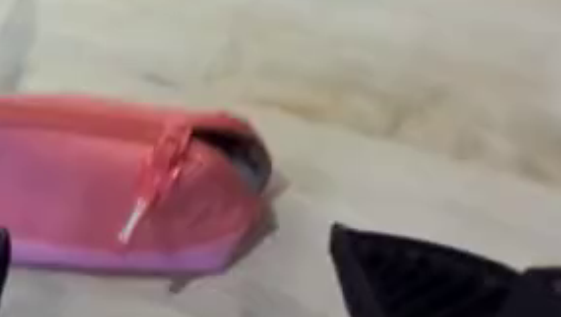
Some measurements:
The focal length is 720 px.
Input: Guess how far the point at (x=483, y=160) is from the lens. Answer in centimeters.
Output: 41
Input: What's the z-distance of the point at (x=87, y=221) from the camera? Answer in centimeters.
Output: 35
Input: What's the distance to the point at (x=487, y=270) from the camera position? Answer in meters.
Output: 0.15
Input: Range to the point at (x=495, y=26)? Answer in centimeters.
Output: 45
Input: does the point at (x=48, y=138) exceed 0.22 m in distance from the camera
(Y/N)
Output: Y
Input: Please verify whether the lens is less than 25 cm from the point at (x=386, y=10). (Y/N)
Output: N
